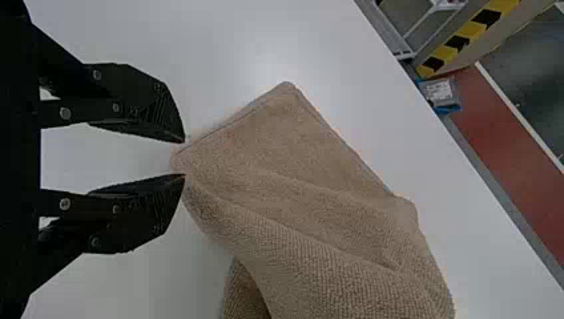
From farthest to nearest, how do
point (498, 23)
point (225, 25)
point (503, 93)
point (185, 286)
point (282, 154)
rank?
point (503, 93)
point (498, 23)
point (225, 25)
point (282, 154)
point (185, 286)

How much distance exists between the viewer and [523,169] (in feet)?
6.730

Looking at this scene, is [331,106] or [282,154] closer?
[282,154]

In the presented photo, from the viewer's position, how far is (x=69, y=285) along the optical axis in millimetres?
196

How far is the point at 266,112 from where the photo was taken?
0.319 meters

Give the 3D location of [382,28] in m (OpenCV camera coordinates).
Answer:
(0.704, -0.911, 2.009)

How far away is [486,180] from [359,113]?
6.210 ft

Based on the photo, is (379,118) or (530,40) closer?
(379,118)

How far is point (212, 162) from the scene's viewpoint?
0.867 ft

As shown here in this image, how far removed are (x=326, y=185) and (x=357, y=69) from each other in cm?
20.6

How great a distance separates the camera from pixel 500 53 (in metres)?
2.892

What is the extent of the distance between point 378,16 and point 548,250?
1872 millimetres

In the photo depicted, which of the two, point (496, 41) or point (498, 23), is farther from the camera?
point (496, 41)

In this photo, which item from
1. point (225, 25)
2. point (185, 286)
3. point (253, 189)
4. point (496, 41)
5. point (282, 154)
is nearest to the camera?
point (185, 286)

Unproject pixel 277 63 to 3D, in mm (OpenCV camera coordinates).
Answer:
(-6, -120, 364)

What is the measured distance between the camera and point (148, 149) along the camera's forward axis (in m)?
0.253

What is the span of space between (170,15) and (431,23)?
6.674 feet

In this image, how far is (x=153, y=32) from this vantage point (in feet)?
1.026

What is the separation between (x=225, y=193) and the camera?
9.91 inches

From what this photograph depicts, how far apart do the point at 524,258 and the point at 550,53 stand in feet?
14.760

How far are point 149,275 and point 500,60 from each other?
3.596 m

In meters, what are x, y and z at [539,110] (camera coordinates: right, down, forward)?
(2.364, -0.435, 2.620)

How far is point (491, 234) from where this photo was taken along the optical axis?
37.1 centimetres
